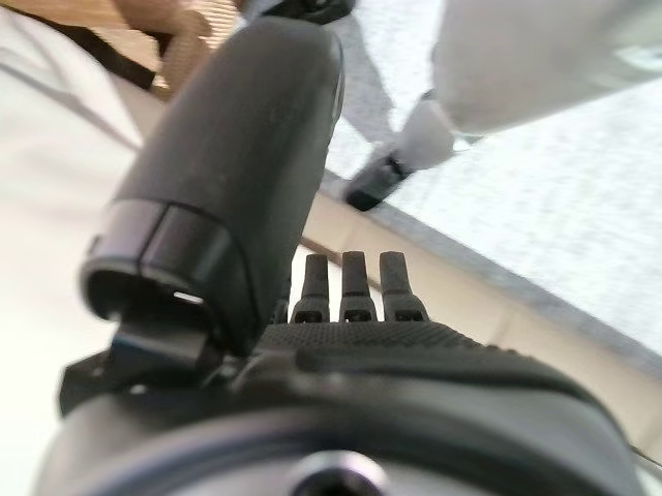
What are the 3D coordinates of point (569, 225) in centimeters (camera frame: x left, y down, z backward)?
(-51.9, -4.0, -61.8)

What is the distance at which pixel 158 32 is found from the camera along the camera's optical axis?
1.696ft

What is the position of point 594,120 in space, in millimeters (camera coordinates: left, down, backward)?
(-532, -232, -573)

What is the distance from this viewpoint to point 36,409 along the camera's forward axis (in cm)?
30.0

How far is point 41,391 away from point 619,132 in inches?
37.17

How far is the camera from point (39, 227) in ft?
1.068

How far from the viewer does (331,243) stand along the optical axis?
450 mm

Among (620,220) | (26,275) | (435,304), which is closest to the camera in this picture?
(26,275)

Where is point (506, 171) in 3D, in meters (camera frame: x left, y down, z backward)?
(-0.387, -0.145, -0.608)

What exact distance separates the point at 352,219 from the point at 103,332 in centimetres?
34.5

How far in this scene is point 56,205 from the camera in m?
0.343

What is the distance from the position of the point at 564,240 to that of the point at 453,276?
1.104ft

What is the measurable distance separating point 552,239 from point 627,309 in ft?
0.764

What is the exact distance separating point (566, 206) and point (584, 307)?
22.3cm

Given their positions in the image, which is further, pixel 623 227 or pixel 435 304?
pixel 623 227

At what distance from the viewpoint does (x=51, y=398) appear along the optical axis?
0.982ft

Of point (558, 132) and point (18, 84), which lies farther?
point (558, 132)

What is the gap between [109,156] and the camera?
1.342 ft

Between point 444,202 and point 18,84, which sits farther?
point 444,202

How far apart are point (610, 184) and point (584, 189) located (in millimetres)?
49

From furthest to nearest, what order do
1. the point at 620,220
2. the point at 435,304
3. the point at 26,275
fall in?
the point at 620,220
the point at 435,304
the point at 26,275

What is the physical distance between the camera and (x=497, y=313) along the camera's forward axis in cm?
45.4

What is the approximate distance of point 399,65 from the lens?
2.004 feet
